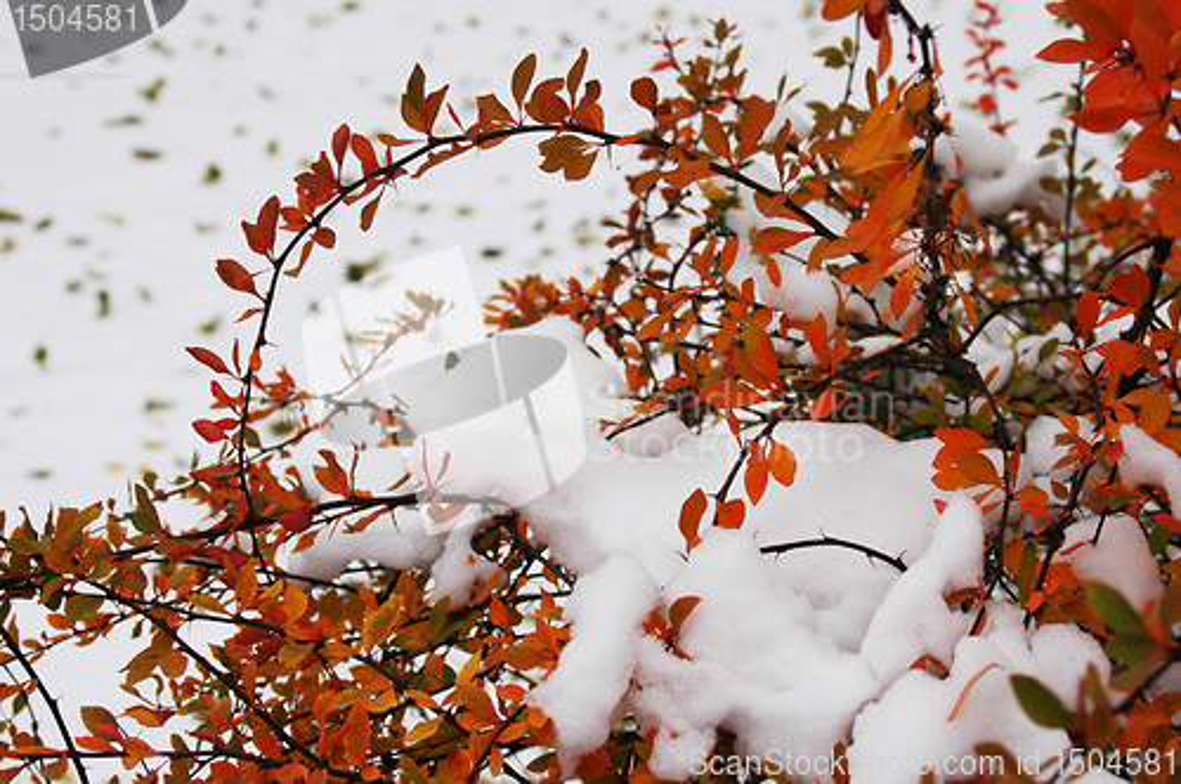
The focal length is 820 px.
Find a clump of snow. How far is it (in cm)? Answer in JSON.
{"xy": [596, 655], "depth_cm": 38.8}
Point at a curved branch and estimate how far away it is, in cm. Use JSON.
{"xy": [834, 544], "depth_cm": 44.3}
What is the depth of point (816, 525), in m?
0.50
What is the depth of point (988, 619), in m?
0.40
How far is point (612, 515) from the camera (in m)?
0.53
